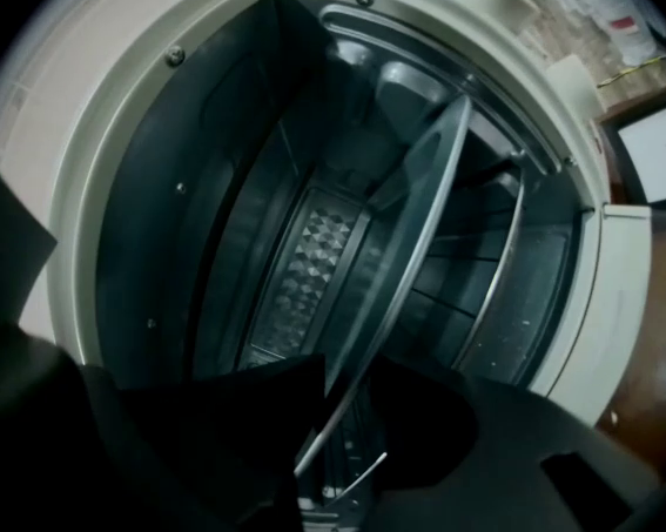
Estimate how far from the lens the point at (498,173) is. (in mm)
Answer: From the viewpoint of this photo, the point at (498,173) is 79 millimetres away.
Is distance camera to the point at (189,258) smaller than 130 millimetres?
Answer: yes
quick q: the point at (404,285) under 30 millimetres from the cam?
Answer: no
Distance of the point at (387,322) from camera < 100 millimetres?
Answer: yes
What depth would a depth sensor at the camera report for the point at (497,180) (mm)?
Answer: The distance from the camera to the point at (497,180) comes out to 84 millimetres.
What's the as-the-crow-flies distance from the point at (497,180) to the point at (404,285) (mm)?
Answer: A string stretched from the point at (497,180) to the point at (404,285) would measure 105 millimetres.
